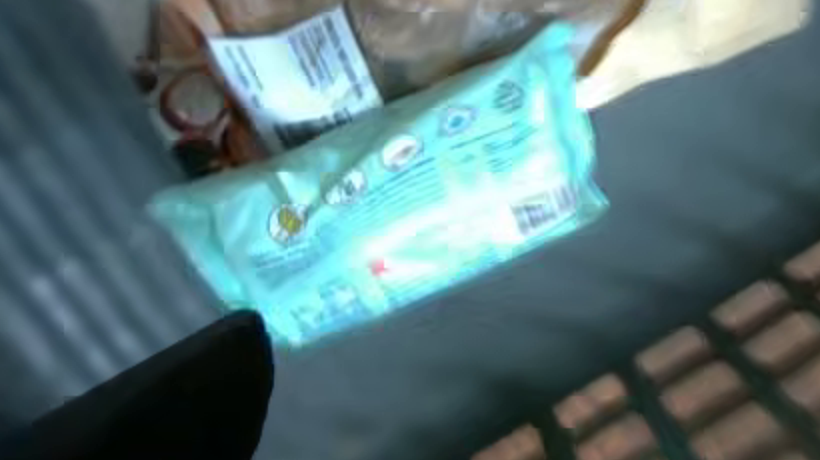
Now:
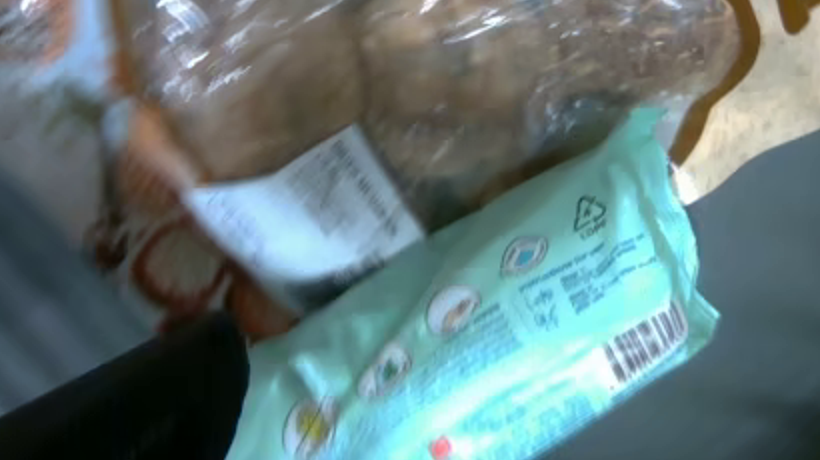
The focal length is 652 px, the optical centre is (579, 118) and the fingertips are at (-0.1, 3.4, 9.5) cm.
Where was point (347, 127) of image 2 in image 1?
[335, 7]
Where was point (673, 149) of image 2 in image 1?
[581, 64]
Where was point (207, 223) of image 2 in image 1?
[222, 66]
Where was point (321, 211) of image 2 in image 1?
[309, 67]
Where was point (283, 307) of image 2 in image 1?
[268, 142]
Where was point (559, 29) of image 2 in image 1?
out of view
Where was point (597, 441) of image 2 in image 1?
[500, 289]
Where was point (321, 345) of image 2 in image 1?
[298, 166]
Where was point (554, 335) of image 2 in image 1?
[474, 189]
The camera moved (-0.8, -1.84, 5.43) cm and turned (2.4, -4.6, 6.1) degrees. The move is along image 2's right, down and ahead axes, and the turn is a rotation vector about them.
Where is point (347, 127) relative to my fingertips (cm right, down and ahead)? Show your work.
Match in image 1: (335, 7)
Lens distortion: small
With the camera's turn undone = (335, 7) rotated by (-2.4, 4.6, -6.1) degrees = (386, 60)
Parallax in y = 60 - 127 = -67 px
Pixels from centre = 60 - 118 = -58 px
Depth = (focal length * move down - pixels from centre * move ahead) / parallax = (652 * (-1.84) - (-58) * 5.43) / (-67) = (-1199.68 - (-314.94)) / (-67) = -884.74 / (-67) = 13.2 cm
Right of the camera = (x - centre x) * depth / focal length = (347 - 579) * 13.2 / 652 = -4.7 cm
Down from the camera = (y - centre y) * depth / focal length = (127 - 118) * 13.2 / 652 = 0.2 cm
Offset = (right, down, depth) - fingertips = (-4.7, 0.2, 13.2) - (-0.1, 3.4, 9.5) = (-4.6, -3.2, 3.7) cm
If I closed now, would that point be between the fingertips? no
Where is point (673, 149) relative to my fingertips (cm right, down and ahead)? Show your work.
Match in image 1: (581, 64)
Lens distortion: small
With the camera's turn undone = (581, 64) rotated by (-2.4, 4.6, -6.1) degrees = (629, 89)
Parallax in y = 89 - 149 = -60 px
Pixels from centre = 89 - 118 = -29 px
Depth = (focal length * move down - pixels from centre * move ahead) / parallax = (652 * (-1.84) - (-29) * 5.43) / (-60) = (-1199.68 - (-157.47)) / (-60) = -1042.21 / (-60) = 17.4 cm
Right of the camera = (x - centre x) * depth / focal length = (673 - 579) * 17.4 / 652 = 2.5 cm
Down from the camera = (y - centre y) * depth / focal length = (149 - 118) * 17.4 / 652 = 0.8 cm
Offset = (right, down, depth) - fingertips = (2.5, 0.8, 17.4) - (-0.1, 3.4, 9.5) = (2.6, -2.6, 7.9) cm
If I closed now, would that point be between the fingertips? no
